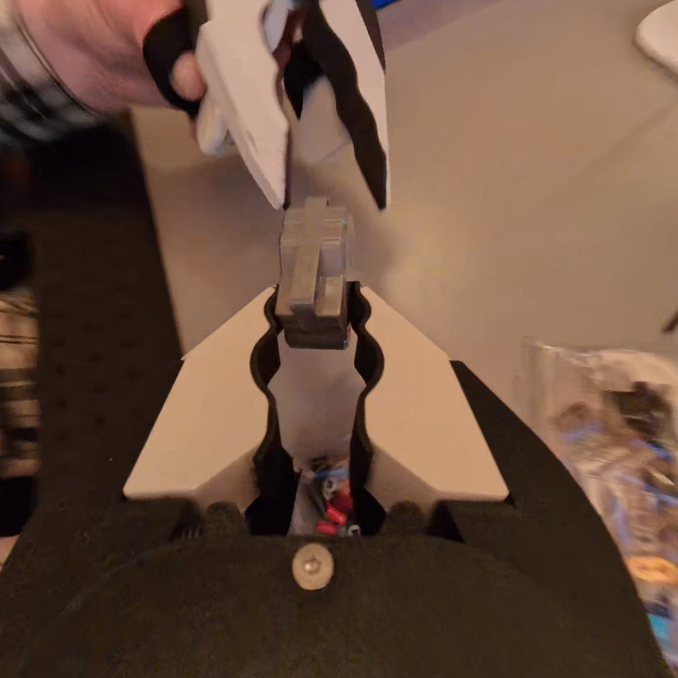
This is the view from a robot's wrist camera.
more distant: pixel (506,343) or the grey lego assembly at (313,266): pixel (506,343)
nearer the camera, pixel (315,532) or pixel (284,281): pixel (284,281)
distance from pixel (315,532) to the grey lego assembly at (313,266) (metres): 0.145
